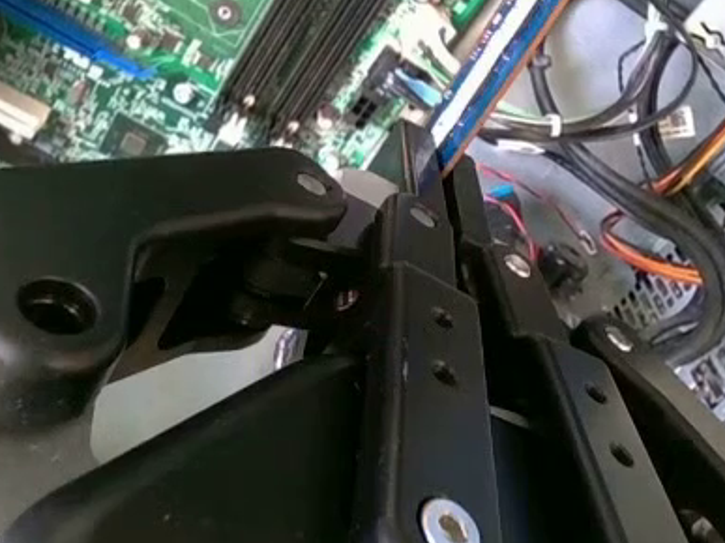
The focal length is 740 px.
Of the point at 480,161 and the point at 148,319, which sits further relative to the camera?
the point at 480,161

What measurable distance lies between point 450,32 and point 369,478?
8.70 inches

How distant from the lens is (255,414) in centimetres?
7.6

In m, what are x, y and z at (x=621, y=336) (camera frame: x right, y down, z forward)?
(0.040, 0.010, 0.114)

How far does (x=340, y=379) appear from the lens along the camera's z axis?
0.09 meters

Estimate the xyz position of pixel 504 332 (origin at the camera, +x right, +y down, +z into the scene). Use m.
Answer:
(0.021, 0.009, 0.108)

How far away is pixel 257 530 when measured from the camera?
6.6cm

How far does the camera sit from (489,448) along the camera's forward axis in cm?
7.7

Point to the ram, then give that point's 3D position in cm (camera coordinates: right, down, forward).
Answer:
[525,4], at (3.4, -5.5, 14.7)

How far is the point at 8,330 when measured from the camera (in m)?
0.07

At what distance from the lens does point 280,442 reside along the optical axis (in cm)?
7.5

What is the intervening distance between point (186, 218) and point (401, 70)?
0.660ft

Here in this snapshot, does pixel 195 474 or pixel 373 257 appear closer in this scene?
pixel 195 474

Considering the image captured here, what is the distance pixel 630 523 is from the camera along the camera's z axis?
0.07 m

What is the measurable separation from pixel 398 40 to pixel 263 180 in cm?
19.3

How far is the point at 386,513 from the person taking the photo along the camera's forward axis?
0.212 ft

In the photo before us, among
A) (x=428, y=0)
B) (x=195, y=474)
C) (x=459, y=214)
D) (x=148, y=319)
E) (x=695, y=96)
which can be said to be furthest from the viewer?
(x=695, y=96)

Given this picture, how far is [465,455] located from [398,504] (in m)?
0.01
